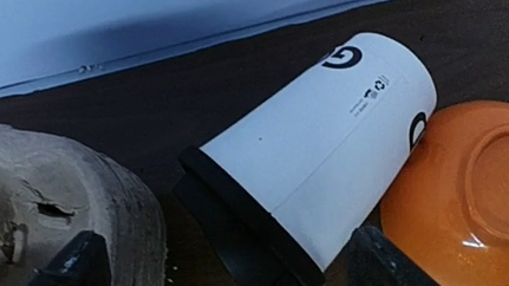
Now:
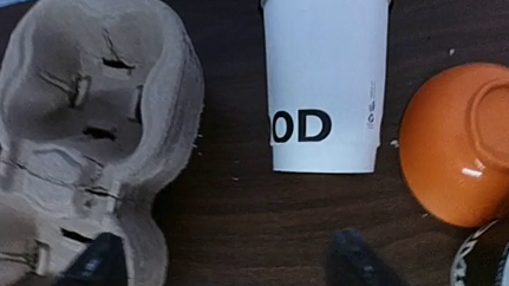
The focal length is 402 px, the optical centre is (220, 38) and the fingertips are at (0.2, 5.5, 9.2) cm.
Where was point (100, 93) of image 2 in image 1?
[40, 247]
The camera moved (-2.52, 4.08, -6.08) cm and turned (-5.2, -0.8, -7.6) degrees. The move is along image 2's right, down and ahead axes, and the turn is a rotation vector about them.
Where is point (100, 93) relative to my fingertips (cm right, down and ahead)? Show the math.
Same point in image 1: (40, 247)
Lens distortion: too large to triangulate
Estimated depth ≈ 23.6 cm
Right of the camera ≈ -7.3 cm
Down from the camera ≈ 3.4 cm
From the fingertips = (right, down, depth) − fingertips = (-7.3, 3.4, 23.6) − (0.2, 5.5, 9.2) = (-7.5, -2.1, 14.4) cm
Between the fingers? no
